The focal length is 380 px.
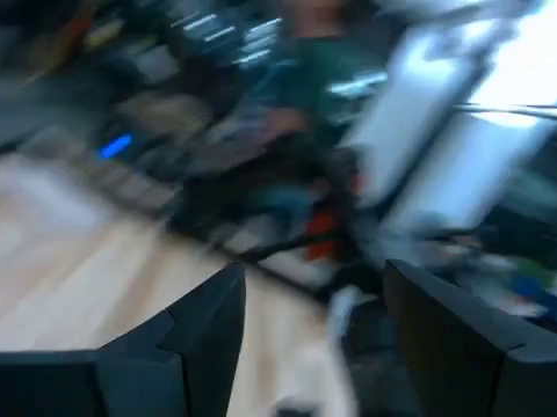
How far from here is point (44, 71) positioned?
147.32 inches

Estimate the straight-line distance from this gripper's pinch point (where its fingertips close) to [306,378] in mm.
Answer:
561

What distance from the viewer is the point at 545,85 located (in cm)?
331.1

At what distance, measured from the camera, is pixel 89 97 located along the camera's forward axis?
3.817m

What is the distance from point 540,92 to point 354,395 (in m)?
3.759

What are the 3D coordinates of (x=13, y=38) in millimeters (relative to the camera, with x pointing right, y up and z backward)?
(-2600, 1667, -3666)

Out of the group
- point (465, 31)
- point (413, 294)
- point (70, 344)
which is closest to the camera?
point (413, 294)

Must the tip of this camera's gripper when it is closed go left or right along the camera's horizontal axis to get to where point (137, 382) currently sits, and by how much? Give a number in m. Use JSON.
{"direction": "left", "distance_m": 0.026}

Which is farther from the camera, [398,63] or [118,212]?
[398,63]

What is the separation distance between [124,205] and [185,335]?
0.794m

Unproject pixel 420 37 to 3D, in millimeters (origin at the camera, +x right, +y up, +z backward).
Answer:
(1449, 1748, -3821)

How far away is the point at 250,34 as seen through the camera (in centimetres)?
381.0

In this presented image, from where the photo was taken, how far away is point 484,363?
62 mm

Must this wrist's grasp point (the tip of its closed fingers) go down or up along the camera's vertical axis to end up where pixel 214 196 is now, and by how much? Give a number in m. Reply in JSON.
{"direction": "up", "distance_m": 0.045}

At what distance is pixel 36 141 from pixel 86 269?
0.425 m

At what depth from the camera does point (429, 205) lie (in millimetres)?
3927

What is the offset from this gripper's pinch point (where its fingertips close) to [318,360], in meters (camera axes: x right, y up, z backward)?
(0.061, -0.255, -0.563)

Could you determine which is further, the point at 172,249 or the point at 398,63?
the point at 398,63

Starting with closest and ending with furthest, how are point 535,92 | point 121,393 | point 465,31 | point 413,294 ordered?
point 121,393
point 413,294
point 535,92
point 465,31

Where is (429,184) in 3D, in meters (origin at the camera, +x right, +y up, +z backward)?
(1.581, 0.249, -3.914)

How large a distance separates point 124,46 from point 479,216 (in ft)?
13.102

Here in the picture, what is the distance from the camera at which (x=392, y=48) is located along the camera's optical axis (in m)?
3.898

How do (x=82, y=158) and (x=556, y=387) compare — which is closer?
(x=556, y=387)

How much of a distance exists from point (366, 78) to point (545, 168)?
6.569 feet

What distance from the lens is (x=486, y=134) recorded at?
12.287ft

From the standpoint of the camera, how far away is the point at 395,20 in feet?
12.648

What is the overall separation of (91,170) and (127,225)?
19.2 centimetres
